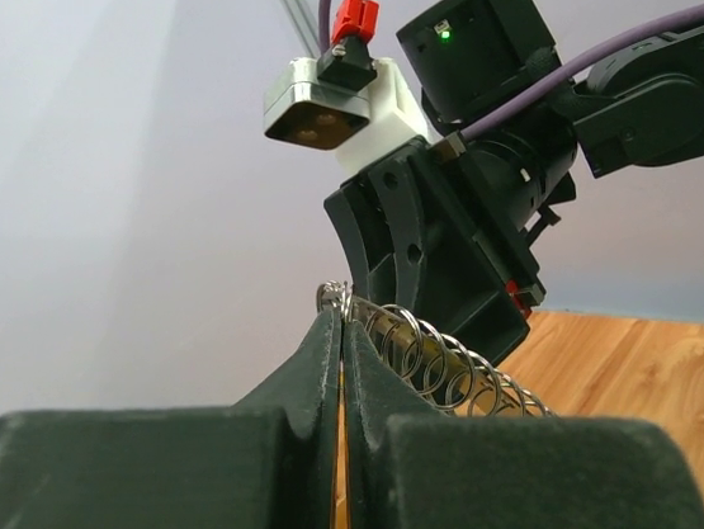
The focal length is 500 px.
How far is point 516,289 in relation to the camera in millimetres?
227

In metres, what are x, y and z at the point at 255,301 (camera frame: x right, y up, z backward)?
(-0.173, -0.066, -0.886)

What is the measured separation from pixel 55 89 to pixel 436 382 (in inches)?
30.54

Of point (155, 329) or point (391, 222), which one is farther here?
point (155, 329)

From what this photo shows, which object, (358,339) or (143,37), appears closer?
(358,339)

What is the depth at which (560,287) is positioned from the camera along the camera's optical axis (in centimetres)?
86.9

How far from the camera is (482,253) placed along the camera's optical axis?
219 mm

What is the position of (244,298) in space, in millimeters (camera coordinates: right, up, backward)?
(-191, -60, -873)

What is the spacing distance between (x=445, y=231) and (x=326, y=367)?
0.432 ft

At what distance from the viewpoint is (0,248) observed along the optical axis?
668mm

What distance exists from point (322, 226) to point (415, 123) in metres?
0.746

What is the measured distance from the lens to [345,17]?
8.40 inches

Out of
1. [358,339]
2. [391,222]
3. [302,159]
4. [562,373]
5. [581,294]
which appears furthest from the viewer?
[302,159]

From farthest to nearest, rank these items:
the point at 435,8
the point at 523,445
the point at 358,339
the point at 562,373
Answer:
the point at 562,373
the point at 435,8
the point at 358,339
the point at 523,445

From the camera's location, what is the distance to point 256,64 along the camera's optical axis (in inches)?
34.90

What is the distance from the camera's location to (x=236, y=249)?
86.6cm

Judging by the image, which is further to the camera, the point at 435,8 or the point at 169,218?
the point at 169,218

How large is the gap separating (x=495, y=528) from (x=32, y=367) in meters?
0.815

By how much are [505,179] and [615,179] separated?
1.770 ft

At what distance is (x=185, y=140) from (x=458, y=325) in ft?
2.348

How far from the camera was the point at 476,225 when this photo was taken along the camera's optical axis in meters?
0.224

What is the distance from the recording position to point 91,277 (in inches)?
28.88

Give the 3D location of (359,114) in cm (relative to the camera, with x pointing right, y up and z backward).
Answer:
(0.3, 6.8, -22.6)
